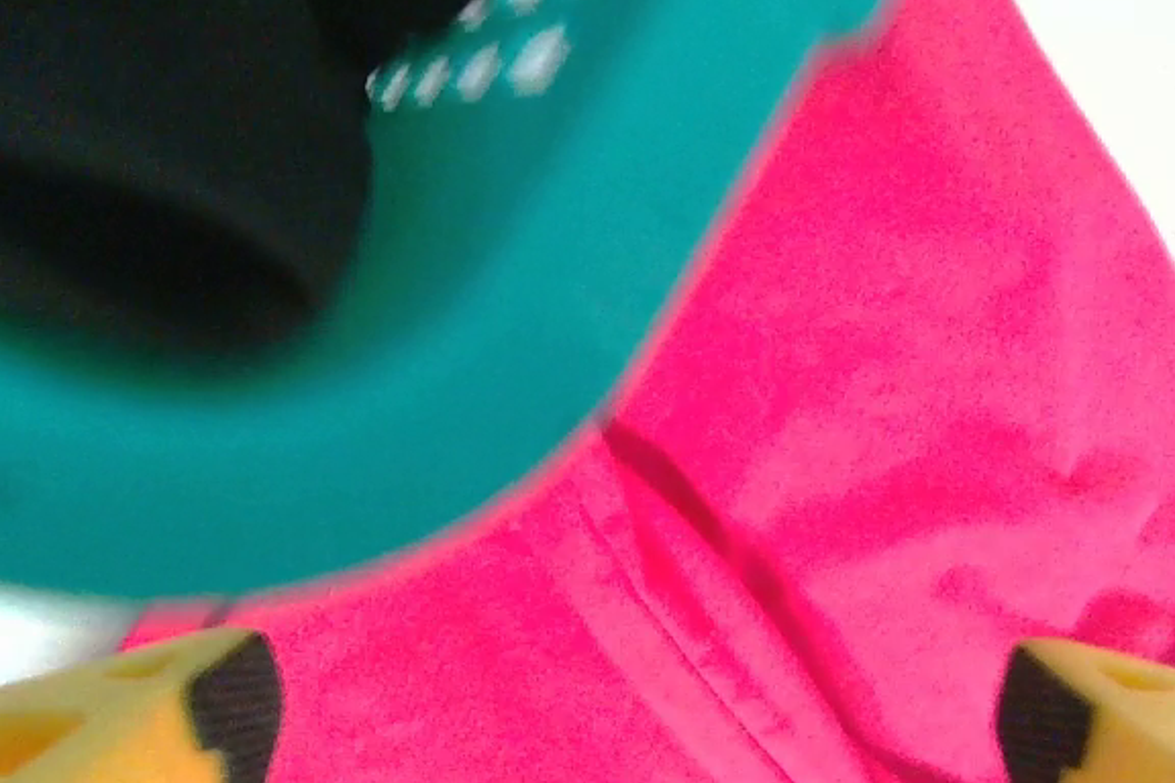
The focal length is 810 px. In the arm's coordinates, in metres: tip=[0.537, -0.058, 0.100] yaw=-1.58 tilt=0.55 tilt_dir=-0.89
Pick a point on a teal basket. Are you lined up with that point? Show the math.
Teal basket: pixel (566, 141)
Spot straight below the gripper: (473, 506)
Offset right in the image ≈ -0.018 m, after correcting for the viewing angle (in raw pixels, the point is right of the landing spot)
Offset up in the image ≈ 0.056 m
Image right, in the arm's axes = (cos(yaw), sin(yaw)) = (cos(-1.58), sin(-1.58)) = (-0.009, -1.000)
Image up, in the arm's axes = (-sin(yaw), cos(yaw)) = (1.000, -0.009)
Move = offset right × image right + offset up × image up = -0.018 × (-0.009, -1.000) + 0.056 × (1.000, -0.009) = (0.056, 0.017) m
New position = tip + move = (0.537, -0.058) + (0.056, 0.017) = (0.593, -0.041) m
Distance to move = √(0.056² + 0.017²) = 0.059 m
Lined up (within 0.02 m)? 0.059 ≥ 0.02, so no
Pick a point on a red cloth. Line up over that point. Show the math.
Red cloth: pixel (937, 425)
Spot straight below the gripper: (473, 506)
Offset right in the image ≈ 0.121 m
Offset up in the image ≈ 0.010 m
Image right, in the arm's axes = (cos(yaw), sin(yaw)) = (cos(-1.58), sin(-1.58)) = (-0.009, -1.000)
Image up, in the arm's axes = (-sin(yaw), cos(yaw)) = (1.000, -0.009)
Move = offset right × image right + offset up × image up = 0.121 × (-0.009, -1.000) + 0.010 × (1.000, -0.009) = (0.009, -0.121) m
New position = tip + move = (0.537, -0.058) + (0.009, -0.121) = (0.546, -0.179) m
Distance to move = √(0.009² + (-0.121)²) = 0.121 m
Lined up already (within 0.02 m)? 0.121 ≥ 0.02, so no
